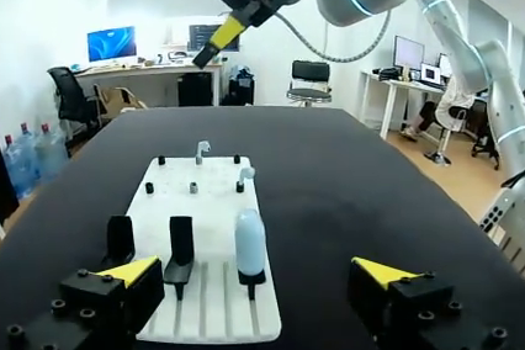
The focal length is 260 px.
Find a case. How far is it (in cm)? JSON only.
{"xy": [252, 239], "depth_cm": 18.3}
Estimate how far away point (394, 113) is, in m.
2.71
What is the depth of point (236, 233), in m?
0.19
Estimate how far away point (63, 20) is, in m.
1.81
